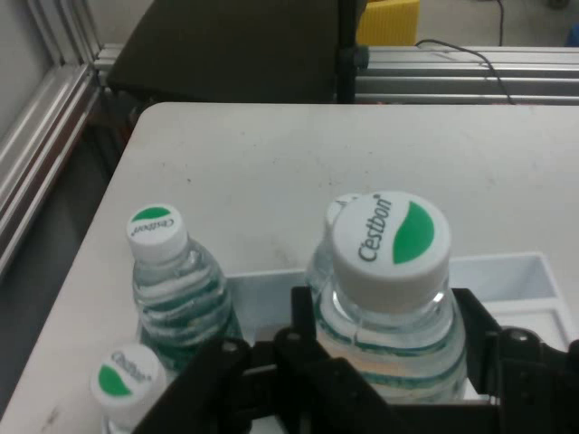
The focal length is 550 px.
<question>What's the depth to the white-and-green cap seen at (391,242)?
A. 14.0 cm
B. 22.6 cm</question>
<answer>A</answer>
<question>What's the depth to the point at (171,254)?
A. 30.8 cm
B. 57.6 cm
C. 16.5 cm</question>
<answer>A</answer>
<question>What's the depth to the point at (343,152)?
A. 31.1 cm
B. 60.4 cm</question>
<answer>B</answer>
<question>What's the depth to the point at (150,166)?
A. 29.5 cm
B. 6.8 cm
C. 61.4 cm
D. 14.1 cm</question>
<answer>C</answer>
